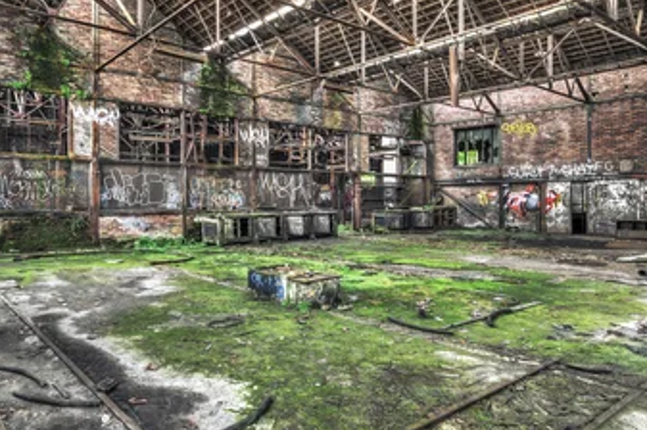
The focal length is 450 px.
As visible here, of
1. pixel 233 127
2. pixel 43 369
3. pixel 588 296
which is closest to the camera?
pixel 43 369

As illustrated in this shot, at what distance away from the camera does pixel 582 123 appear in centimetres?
1811

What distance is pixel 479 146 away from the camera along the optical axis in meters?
20.9

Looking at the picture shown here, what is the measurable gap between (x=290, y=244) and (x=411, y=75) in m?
10.9

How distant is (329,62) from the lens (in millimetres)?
18023

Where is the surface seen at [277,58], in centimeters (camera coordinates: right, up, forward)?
(-189, 612, 1675)

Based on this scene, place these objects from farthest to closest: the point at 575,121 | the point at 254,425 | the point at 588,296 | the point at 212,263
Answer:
the point at 575,121, the point at 212,263, the point at 588,296, the point at 254,425

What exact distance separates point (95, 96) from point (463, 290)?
11.0 meters

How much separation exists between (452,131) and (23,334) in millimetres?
19802

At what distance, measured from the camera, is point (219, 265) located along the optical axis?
361 inches

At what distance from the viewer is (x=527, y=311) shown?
19.3 feet

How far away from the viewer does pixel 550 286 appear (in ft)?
24.7

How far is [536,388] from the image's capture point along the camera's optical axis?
358 centimetres

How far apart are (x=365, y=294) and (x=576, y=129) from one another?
15303mm

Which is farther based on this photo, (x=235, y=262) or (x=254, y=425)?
(x=235, y=262)

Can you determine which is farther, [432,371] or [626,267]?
[626,267]

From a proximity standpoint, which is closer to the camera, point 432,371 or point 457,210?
point 432,371

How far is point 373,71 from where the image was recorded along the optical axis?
19882 mm

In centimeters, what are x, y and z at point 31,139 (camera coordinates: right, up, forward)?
(-1307, 340, 1820)

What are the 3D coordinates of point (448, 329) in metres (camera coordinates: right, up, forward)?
(1.24, -1.15, 4.97)

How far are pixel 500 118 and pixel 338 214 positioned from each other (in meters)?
8.04

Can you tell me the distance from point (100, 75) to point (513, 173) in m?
16.4

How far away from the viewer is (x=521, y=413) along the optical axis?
10.4 feet
